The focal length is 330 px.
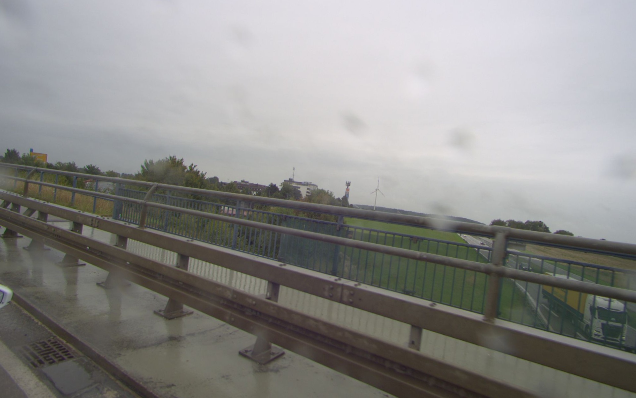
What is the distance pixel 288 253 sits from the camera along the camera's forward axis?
613 cm

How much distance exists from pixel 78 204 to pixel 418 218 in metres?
14.3

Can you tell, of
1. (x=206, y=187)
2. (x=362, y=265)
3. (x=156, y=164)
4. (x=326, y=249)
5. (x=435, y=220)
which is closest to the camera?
(x=435, y=220)

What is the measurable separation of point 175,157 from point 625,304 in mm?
55128

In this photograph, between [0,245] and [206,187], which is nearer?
[0,245]

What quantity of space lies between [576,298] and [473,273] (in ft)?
3.64

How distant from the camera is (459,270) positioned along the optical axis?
180 inches

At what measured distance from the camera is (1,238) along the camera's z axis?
636 cm

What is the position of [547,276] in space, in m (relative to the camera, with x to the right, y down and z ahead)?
(1.34, 0.39, 1.92)

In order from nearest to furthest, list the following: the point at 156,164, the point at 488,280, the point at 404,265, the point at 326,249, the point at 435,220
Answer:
1. the point at 435,220
2. the point at 488,280
3. the point at 404,265
4. the point at 326,249
5. the point at 156,164

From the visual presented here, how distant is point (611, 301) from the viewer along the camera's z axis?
3.67 meters

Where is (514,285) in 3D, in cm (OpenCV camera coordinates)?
(248, 95, 416)

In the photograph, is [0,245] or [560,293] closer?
[560,293]

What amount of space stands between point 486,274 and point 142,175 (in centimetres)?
5757

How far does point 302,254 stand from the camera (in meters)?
5.98

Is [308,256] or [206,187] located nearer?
[308,256]

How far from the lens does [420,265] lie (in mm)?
4802

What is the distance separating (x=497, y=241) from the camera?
70.0 metres

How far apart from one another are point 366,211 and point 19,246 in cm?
676

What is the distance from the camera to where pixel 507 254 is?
2070mm

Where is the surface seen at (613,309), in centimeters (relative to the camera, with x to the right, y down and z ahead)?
(329, 109, 365)

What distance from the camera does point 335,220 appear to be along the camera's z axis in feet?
164

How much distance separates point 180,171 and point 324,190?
73.1 feet
